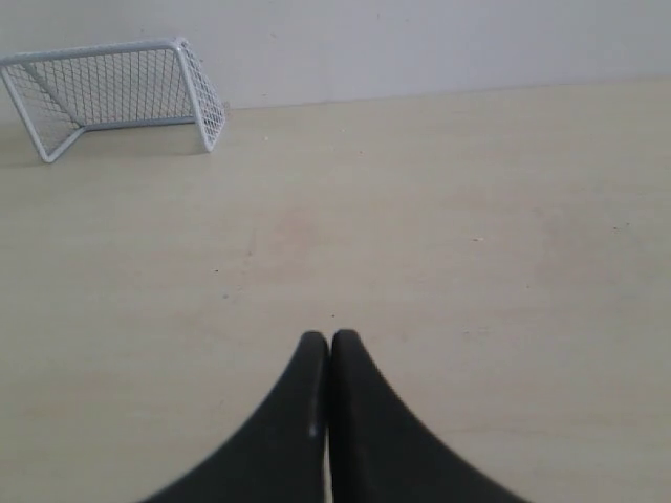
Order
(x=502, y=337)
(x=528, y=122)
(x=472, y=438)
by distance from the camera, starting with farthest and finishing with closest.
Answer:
(x=528, y=122) > (x=502, y=337) > (x=472, y=438)

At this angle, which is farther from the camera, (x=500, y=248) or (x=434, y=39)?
(x=434, y=39)

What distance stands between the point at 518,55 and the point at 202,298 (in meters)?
0.463

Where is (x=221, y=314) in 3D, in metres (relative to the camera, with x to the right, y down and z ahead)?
(-0.082, 0.062, 0.379)

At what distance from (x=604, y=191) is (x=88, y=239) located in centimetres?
46.0

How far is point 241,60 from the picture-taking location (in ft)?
2.113

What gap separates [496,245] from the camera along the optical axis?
1.327 feet

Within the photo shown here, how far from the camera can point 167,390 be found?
1.084 feet

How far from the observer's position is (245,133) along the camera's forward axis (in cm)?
62.5

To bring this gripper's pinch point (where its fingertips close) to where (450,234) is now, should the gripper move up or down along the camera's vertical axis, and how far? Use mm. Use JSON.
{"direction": "up", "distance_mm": 28}

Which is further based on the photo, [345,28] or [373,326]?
[345,28]

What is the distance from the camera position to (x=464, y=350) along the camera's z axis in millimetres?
328

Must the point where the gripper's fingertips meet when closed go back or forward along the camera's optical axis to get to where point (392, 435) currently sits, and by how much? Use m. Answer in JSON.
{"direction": "back", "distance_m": 0.045}

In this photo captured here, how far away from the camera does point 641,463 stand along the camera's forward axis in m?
0.260

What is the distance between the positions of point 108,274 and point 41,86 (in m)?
0.300

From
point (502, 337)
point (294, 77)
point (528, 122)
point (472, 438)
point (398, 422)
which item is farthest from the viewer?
point (294, 77)

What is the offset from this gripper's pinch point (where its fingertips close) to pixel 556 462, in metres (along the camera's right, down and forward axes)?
(0.114, 0.087, 0.145)

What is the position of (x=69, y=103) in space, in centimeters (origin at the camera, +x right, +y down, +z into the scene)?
(-32.8, -15.7, 64.7)

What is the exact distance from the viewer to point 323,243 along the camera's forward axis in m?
0.433

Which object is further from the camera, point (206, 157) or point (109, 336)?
point (206, 157)

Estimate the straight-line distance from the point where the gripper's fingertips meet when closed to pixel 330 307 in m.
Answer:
0.253

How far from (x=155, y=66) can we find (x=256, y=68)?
11.9 centimetres

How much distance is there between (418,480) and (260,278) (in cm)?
35.0

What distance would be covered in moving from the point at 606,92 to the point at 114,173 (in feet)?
1.855

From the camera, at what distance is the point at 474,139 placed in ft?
1.792

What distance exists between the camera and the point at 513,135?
543mm

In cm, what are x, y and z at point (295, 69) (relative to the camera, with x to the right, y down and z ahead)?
(-4.9, -20.0, 64.6)
